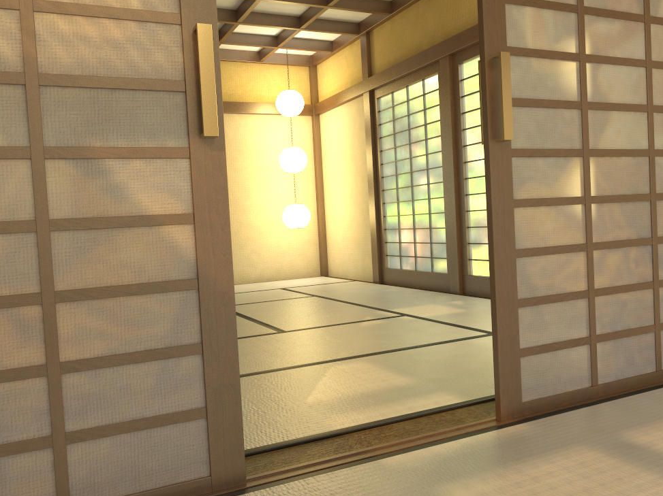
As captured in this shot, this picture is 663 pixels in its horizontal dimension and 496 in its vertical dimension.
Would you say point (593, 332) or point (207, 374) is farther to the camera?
point (593, 332)

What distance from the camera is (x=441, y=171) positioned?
591 centimetres

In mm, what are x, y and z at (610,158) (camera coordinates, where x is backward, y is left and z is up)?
(-2363, -1097, 351)

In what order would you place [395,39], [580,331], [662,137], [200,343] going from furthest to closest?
1. [395,39]
2. [662,137]
3. [580,331]
4. [200,343]

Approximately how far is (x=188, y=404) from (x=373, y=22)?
590 centimetres

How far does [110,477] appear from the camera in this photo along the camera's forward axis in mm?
1586

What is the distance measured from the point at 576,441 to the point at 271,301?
423cm

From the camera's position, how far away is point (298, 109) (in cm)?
754

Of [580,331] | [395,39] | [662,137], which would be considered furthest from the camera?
[395,39]

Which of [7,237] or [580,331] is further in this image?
[580,331]

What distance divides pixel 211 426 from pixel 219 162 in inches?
29.1

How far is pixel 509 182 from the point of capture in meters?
2.13

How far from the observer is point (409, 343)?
3532 mm

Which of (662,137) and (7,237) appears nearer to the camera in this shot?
(7,237)

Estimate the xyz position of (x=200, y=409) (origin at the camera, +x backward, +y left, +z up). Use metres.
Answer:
(-1.68, 0.36, -0.45)

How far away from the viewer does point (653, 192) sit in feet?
8.08

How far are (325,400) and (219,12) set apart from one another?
5030mm

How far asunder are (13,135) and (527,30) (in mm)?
1712

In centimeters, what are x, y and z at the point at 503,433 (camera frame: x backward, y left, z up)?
(-202, -58, -62)

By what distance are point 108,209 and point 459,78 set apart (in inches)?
179

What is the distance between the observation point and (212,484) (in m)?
1.69

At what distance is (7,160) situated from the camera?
4.83 ft

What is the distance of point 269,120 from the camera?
8.09 m
